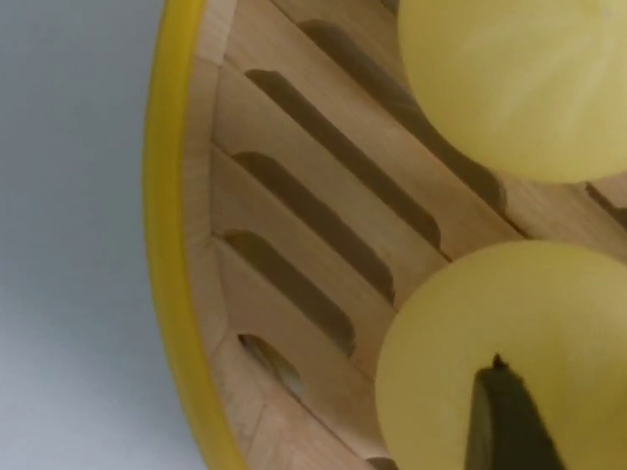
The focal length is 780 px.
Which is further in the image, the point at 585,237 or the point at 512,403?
the point at 585,237

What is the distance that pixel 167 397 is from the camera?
19.1cm

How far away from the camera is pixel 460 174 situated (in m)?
0.151

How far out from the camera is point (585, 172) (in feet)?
0.413

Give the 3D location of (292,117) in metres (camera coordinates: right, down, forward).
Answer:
(-0.004, -0.023, 0.151)

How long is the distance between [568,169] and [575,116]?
0.011m

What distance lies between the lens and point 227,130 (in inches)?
5.98

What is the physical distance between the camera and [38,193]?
0.613 feet

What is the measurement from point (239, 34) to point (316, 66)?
0.051 feet

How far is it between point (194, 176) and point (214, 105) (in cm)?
1.5

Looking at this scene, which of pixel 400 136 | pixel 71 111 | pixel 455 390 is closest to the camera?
pixel 455 390

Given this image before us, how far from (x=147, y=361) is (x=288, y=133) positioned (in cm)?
7.4

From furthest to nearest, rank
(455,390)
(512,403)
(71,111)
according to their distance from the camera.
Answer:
(71,111)
(455,390)
(512,403)

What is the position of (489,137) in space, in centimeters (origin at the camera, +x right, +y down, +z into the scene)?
(2.8, -1.5, 12.6)

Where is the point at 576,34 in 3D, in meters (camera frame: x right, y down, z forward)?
(0.037, -0.028, 0.113)

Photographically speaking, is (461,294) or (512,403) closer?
(512,403)

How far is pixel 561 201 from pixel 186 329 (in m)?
0.076

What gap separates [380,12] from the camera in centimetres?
14.7

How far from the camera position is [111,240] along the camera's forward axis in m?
0.187

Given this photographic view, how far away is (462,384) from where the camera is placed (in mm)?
123

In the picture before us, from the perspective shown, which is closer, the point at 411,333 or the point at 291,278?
the point at 411,333

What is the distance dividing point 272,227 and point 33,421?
8.9cm

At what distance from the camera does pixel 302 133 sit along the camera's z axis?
0.151 metres
